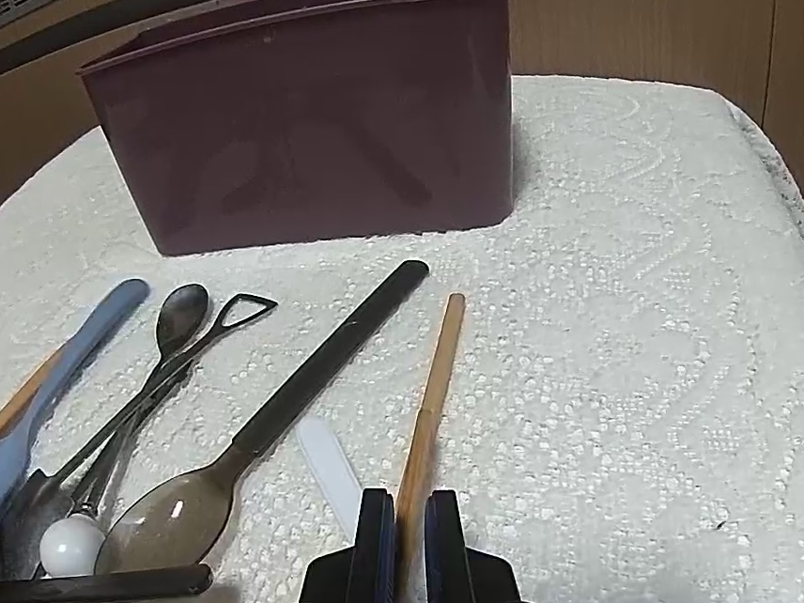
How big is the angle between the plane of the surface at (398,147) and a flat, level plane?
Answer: 90°
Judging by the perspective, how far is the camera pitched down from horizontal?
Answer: 39°
